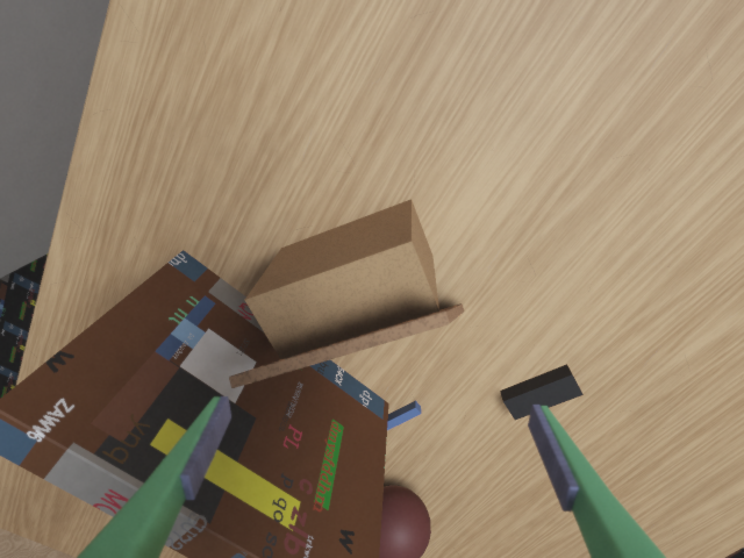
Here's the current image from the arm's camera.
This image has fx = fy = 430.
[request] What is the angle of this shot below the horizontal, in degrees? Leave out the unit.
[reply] 63
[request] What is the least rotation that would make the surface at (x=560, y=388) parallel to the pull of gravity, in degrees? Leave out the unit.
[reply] 90
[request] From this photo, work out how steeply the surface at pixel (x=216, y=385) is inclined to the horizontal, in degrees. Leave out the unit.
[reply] 90
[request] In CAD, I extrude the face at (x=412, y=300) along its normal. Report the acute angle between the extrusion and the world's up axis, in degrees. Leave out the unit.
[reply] 0
